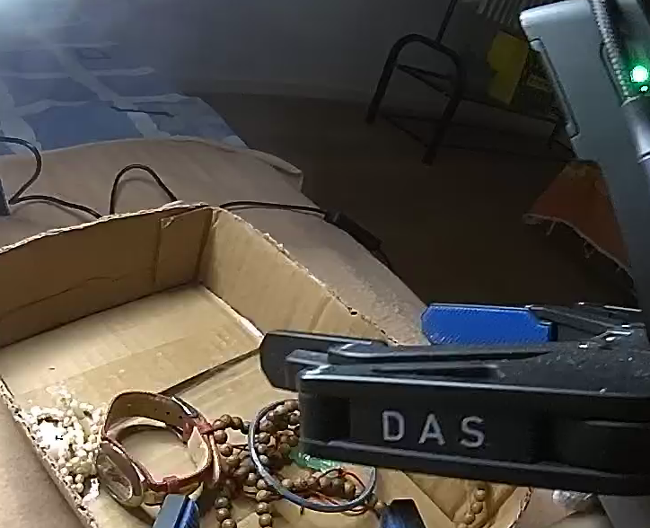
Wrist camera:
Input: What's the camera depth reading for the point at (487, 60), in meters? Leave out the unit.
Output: 1.96
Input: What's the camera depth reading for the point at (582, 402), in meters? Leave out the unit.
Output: 0.09
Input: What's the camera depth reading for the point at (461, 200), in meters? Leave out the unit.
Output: 1.62
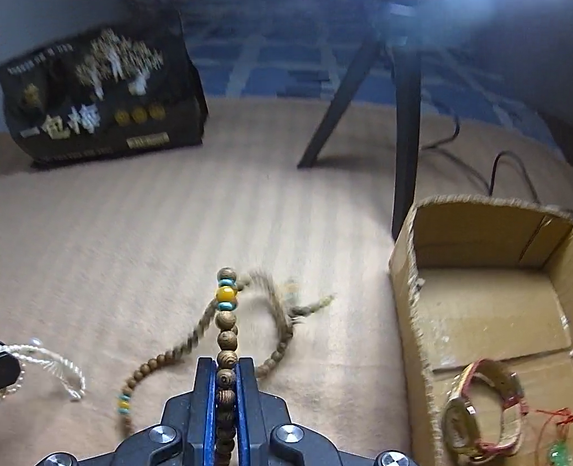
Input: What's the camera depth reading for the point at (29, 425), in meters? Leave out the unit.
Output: 0.15
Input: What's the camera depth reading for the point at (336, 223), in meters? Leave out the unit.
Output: 0.27
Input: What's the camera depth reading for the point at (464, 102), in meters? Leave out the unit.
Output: 0.47
